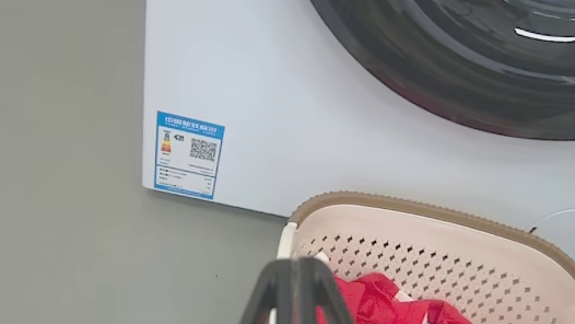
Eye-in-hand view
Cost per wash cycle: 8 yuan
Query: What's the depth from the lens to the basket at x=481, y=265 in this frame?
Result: It's about 52.7 cm away.
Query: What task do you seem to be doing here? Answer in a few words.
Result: Handling laundry by a washing machine
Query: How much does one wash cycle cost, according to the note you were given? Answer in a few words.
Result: 8 yuan
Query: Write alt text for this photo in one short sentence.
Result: A gripper reaches toward red fabric in a laundry basket beside a white washing machine.
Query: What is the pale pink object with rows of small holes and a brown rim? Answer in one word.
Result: Basket
